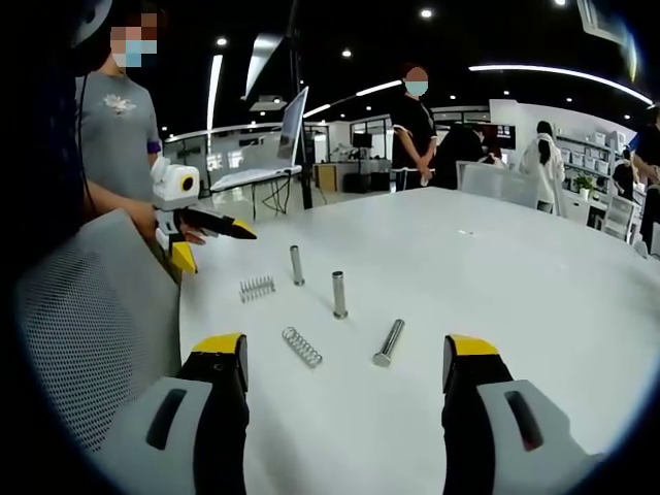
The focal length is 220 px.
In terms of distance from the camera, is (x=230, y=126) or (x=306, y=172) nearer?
(x=306, y=172)

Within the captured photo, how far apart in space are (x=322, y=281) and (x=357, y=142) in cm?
458.7

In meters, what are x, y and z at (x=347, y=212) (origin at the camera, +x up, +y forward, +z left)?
(0.101, 0.678, -0.027)

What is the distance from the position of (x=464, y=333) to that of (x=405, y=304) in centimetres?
8.4

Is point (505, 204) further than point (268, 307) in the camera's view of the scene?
Yes

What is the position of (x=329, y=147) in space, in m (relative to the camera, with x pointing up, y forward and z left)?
(2.380, 4.996, 0.218)

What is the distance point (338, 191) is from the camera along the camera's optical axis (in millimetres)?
4809

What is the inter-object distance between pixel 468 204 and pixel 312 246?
673 mm

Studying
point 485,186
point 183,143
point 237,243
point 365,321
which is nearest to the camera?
point 365,321

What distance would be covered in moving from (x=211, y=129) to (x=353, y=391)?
18.808 ft

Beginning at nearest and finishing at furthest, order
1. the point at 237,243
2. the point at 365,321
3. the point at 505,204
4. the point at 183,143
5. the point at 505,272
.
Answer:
the point at 365,321
the point at 505,272
the point at 237,243
the point at 505,204
the point at 183,143

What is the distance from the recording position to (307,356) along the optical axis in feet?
0.63

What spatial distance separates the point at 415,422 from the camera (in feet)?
0.38

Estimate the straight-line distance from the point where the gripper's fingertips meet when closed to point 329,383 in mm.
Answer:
68

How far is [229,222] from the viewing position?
0.32 m

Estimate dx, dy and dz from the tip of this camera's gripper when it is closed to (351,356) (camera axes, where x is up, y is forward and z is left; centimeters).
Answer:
(-4.4, 6.4, -0.8)

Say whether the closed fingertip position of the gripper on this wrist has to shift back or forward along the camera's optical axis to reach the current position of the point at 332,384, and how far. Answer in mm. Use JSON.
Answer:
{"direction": "forward", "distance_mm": 35}

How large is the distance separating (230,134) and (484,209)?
17.711 ft

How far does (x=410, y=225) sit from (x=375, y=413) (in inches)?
18.75

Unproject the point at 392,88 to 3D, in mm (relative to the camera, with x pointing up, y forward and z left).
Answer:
(3355, 3704, -1151)

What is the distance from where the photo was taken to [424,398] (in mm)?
136

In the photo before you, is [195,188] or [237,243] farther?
[237,243]

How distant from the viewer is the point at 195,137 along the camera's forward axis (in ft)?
12.88

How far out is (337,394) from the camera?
150 mm

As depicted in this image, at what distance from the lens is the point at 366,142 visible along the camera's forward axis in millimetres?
4302

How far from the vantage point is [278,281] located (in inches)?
12.86

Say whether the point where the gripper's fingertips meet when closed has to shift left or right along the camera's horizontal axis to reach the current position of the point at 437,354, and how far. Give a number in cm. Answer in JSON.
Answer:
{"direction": "right", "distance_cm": 9.2}
